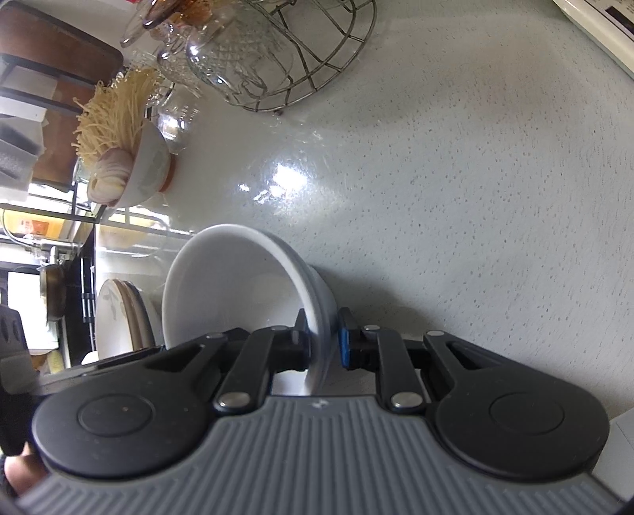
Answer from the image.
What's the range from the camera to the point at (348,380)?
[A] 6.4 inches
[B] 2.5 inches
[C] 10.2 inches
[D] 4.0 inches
A
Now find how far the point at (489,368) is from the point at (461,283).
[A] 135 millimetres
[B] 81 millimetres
B
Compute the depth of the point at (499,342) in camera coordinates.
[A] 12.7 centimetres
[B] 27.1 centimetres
A
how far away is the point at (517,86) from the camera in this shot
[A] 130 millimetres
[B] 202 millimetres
A
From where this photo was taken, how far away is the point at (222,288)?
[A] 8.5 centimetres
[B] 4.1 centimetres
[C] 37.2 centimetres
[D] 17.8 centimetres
D
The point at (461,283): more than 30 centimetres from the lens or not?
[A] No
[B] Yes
A
